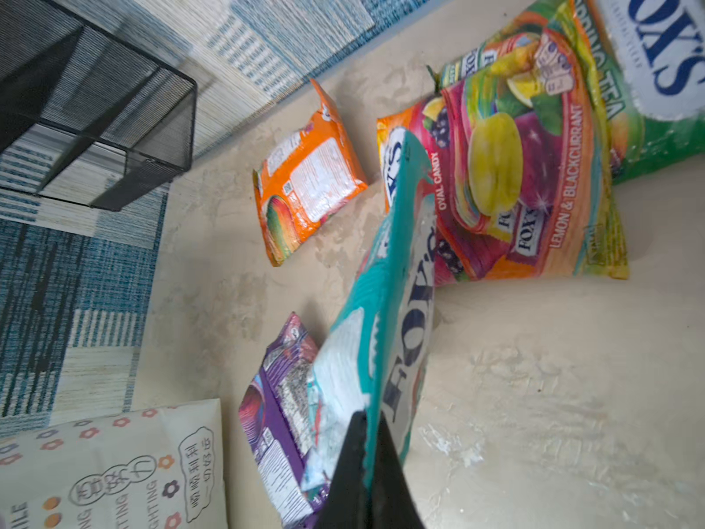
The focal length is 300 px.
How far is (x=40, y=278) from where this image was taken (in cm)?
59.8

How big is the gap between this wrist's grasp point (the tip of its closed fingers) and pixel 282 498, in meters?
0.224

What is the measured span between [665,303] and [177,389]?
0.579 m

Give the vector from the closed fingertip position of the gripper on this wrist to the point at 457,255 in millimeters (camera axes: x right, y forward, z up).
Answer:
(66, 99, 55)

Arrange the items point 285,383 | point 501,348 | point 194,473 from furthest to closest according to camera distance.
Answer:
1. point 194,473
2. point 285,383
3. point 501,348

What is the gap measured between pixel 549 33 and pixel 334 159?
0.597 feet

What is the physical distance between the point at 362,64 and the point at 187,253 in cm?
43.0

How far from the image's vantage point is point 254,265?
1.316 feet

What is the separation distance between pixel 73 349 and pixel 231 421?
0.479 m

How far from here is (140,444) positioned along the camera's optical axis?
0.281 meters

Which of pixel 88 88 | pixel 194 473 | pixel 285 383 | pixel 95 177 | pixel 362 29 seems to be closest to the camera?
pixel 285 383

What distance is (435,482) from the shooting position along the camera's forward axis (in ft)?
0.666

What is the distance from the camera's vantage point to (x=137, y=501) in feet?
0.861

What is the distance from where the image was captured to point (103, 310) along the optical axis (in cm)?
66.2

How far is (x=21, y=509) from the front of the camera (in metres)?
0.218

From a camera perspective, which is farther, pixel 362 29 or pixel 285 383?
pixel 362 29

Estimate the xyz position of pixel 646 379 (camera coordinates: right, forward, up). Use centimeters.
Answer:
(14.9, 14.4, -5.5)

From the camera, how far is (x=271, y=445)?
271 millimetres

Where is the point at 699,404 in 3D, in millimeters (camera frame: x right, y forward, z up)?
(162, 131, -61)

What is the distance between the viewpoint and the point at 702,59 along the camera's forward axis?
0.128 m

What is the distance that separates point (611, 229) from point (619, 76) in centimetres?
7.6

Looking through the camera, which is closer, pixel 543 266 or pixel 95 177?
pixel 543 266

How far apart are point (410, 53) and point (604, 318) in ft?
0.875

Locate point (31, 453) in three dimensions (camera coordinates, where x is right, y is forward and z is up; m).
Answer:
(-0.239, 0.236, -0.132)

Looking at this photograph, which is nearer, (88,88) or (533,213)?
(533,213)

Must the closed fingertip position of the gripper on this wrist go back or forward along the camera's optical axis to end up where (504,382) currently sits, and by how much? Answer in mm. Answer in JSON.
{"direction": "forward", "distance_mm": 90}

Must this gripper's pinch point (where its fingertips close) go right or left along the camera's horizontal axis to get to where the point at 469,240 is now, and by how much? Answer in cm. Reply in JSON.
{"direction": "right", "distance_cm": 7.1}
